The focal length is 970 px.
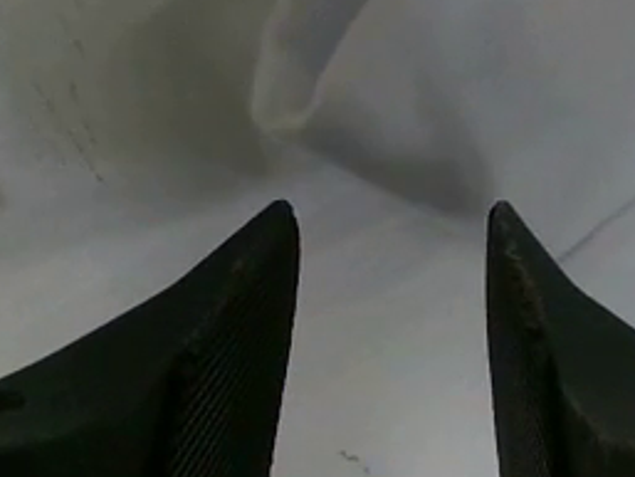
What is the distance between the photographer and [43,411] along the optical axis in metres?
0.077

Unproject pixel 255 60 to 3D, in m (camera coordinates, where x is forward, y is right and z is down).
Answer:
(0.147, -0.009, -0.027)

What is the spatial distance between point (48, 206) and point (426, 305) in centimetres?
7.6

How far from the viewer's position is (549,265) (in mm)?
113

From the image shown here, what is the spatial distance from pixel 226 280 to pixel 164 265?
6.0cm

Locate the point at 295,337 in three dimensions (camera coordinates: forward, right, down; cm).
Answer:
(19.0, -0.4, 1.8)

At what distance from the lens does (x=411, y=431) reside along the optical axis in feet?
0.724

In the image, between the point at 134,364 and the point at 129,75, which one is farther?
the point at 129,75

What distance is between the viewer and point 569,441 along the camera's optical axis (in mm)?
63

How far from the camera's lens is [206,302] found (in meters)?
0.104

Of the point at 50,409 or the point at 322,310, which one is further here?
the point at 322,310

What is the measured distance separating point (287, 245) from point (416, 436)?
0.101m

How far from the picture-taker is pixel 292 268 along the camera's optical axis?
14.1 centimetres

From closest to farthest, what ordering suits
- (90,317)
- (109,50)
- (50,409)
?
(50,409) → (109,50) → (90,317)

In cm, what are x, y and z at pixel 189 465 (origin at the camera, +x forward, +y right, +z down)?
(8.4, -1.0, 1.8)

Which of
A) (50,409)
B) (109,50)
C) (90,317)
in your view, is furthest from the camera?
(90,317)

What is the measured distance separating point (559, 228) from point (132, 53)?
93 millimetres

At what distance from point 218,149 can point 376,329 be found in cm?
5.7

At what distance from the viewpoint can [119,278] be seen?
0.552 ft

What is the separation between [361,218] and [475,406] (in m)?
0.068

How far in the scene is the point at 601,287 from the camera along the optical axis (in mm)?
206

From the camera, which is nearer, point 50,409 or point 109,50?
point 50,409

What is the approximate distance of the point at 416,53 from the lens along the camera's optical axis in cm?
15.3
